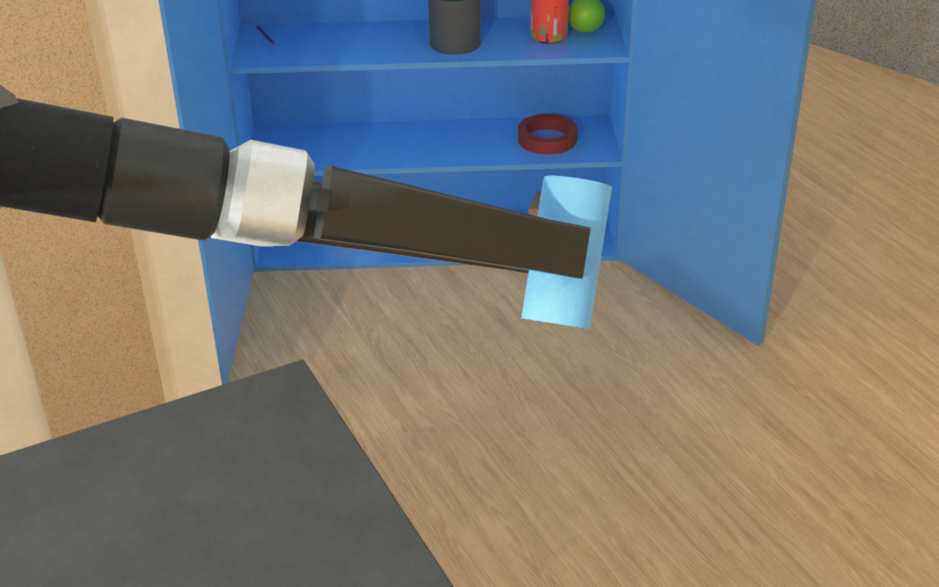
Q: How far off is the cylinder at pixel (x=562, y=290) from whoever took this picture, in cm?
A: 55.3 centimetres
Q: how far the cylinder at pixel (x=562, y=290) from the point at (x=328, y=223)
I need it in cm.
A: 11.7 centimetres
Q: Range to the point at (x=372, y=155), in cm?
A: 218.4 centimetres
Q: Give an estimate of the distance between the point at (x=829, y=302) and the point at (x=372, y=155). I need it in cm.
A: 81.8 centimetres
